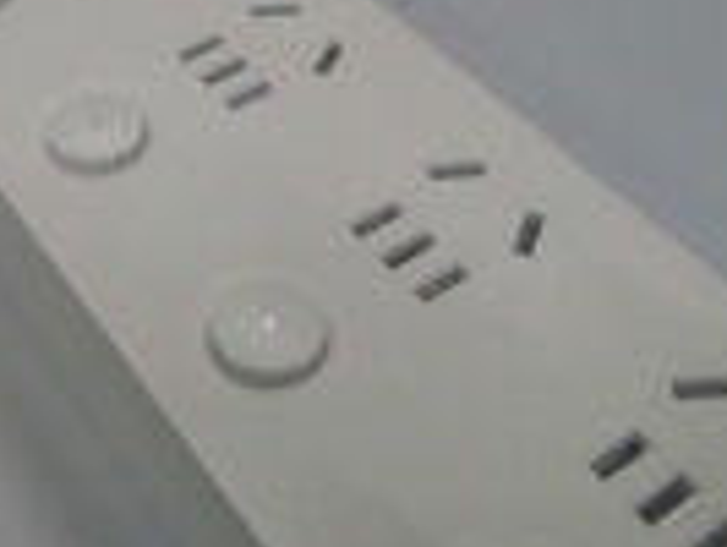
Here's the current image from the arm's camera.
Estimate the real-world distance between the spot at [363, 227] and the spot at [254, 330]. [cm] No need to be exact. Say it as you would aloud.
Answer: two centimetres
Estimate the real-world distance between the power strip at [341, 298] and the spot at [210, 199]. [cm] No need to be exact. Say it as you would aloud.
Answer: two centimetres
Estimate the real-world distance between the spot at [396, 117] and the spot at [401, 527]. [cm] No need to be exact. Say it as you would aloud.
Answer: six centimetres
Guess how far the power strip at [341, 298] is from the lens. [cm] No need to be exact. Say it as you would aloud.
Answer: fifteen centimetres
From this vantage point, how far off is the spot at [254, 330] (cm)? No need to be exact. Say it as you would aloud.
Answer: fifteen centimetres
